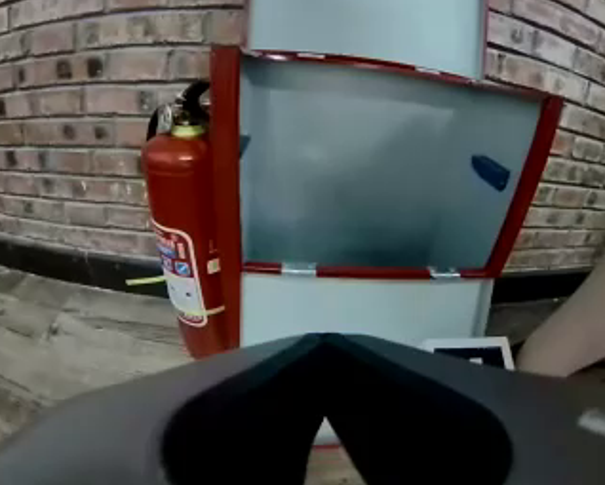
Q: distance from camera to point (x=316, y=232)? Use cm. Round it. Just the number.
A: 49
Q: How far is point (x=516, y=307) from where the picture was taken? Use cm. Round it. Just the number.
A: 67
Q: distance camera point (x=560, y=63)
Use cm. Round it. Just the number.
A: 35
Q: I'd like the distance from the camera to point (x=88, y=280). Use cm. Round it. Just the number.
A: 63
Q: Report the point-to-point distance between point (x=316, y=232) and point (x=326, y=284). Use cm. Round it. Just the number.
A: 18
